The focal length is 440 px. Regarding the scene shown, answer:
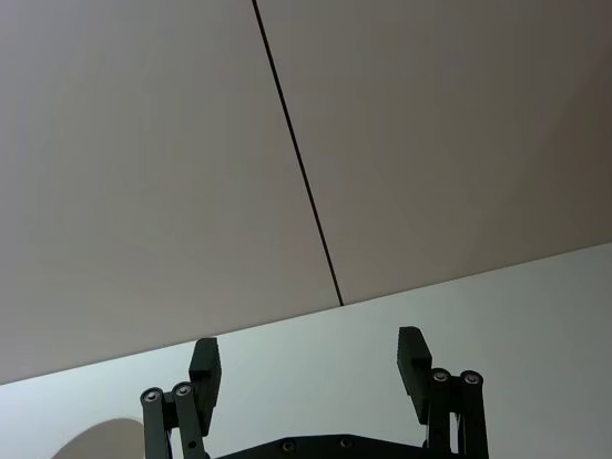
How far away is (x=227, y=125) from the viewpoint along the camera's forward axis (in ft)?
1.598

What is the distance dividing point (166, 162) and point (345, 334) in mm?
298

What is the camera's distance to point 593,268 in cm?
52.7

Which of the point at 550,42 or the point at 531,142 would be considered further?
the point at 531,142

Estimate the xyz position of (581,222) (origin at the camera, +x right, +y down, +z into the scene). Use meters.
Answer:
(0.343, -0.009, 0.546)

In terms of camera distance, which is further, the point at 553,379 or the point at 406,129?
the point at 406,129

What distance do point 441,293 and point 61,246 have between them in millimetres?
489

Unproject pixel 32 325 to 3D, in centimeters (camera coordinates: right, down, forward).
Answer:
(-38.4, 13.5, 60.5)

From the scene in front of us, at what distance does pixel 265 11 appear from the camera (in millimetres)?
436

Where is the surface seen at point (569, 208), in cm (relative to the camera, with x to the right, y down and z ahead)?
(32.3, -2.5, 53.8)

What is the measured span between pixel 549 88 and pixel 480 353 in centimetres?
29.5

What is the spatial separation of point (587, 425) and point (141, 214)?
50.1cm

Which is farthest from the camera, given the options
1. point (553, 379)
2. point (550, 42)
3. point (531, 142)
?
point (531, 142)

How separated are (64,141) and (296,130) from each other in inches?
10.51

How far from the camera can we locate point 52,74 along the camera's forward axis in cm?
45.9

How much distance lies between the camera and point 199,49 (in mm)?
451

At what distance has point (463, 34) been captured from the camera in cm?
44.7

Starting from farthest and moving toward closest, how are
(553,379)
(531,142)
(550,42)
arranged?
1. (531,142)
2. (550,42)
3. (553,379)

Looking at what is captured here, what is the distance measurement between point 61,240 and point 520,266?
1.926ft

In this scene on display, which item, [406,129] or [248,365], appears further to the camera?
[248,365]

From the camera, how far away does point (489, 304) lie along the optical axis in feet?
1.713

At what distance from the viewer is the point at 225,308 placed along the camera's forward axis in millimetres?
597

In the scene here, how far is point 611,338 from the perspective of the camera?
438 millimetres
